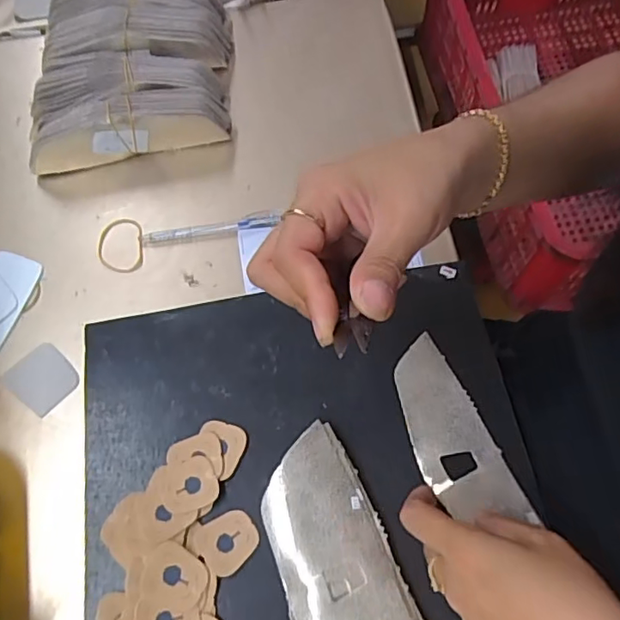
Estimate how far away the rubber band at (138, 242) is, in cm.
49.4
